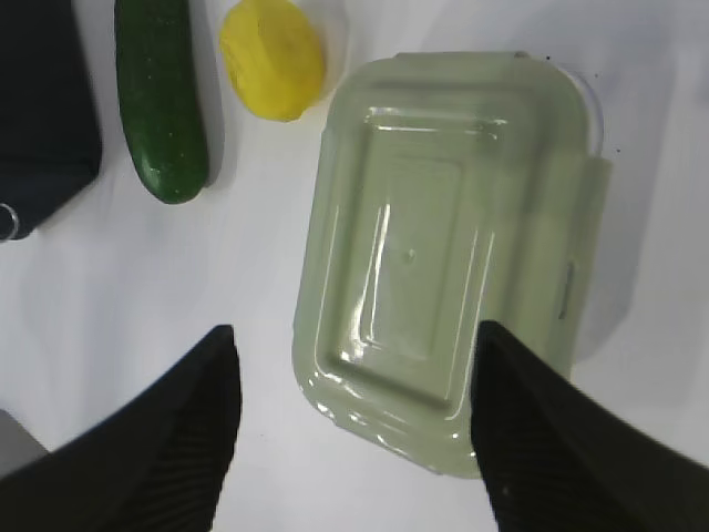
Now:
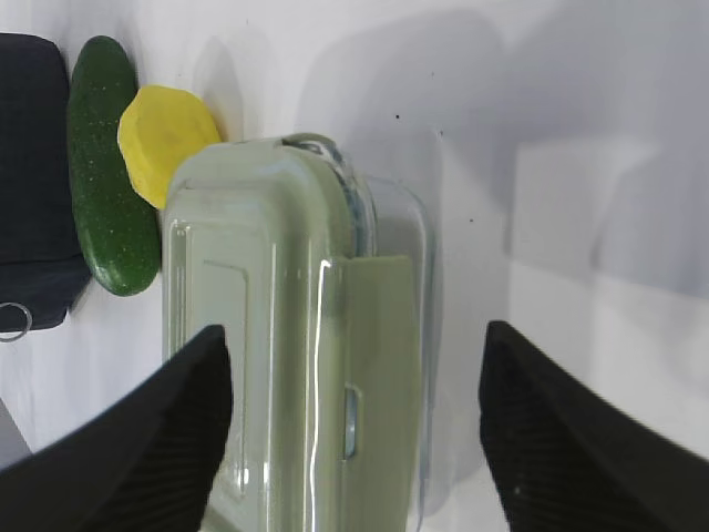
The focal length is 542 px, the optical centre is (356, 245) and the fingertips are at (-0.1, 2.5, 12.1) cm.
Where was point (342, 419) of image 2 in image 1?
[563, 287]
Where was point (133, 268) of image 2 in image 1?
[187, 176]
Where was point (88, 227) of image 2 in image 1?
[145, 127]
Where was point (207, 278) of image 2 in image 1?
[400, 170]
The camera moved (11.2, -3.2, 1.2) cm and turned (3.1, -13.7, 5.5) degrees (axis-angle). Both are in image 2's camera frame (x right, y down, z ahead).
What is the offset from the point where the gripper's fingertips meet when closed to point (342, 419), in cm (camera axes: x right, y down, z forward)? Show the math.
Same point in image 1: (563, 287)
Lens distortion: small
Without the rotation = (563, 287) rotated by (-3.1, 13.7, -5.5) degrees = (737, 295)
Disparity in x = 737 − 342 = 395 px
Pixels from centre = 737 − 356 = 381 px
Depth = (focal length × move right − pixels from centre × move ahead) / disparity = (542 × 11.2 − 381 × 1.2) / 395 = (6070.4 − 457.2) / 395 = 5613.2 / 395 = 14.2 cm
Right of the camera = (x − centre x) × depth / focal length = (342 − 356) × 14.2 / 542 = -0.4 cm
Down from the camera = (y − centre y) × depth / focal length = (419 − 245) × 14.2 / 542 = 4.6 cm
From the fingertips = (right, down, depth) − fingertips = (-0.4, 4.6, 14.2) − (-0.1, 2.5, 12.1) = (-0.3, 2.1, 2.1) cm
Is that point where the fingertips would close? no
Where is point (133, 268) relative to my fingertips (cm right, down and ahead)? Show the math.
Same point in image 1: (187, 176)
Lens distortion: small
Without the rotation = (187, 176) rotated by (-3.1, 13.7, -5.5) degrees = (318, 218)
Disparity in x = 318 − 133 = 185 px
Pixels from centre = 318 − 356 = -38 px
Depth = (focal length × move right − pixels from centre × move ahead) / disparity = (542 × 11.2 − (-38) × 1.2) / 185 = (6070.4 − (-45.6)) / 185 = 6116 / 185 = 33.1 cm
Right of the camera = (x − centre x) × depth / focal length = (133 − 356) × 33.1 / 542 = -13.6 cm
Down from the camera = (y − centre y) × depth / focal length = (268 − 245) × 33.1 / 542 = 1.4 cm
From the fingertips = (right, down, depth) − fingertips = (-13.6, 1.4, 33.1) − (-0.1, 2.5, 12.1) = (-13.5, -1.1, 21.0) cm
Is that point where the fingertips would close? no
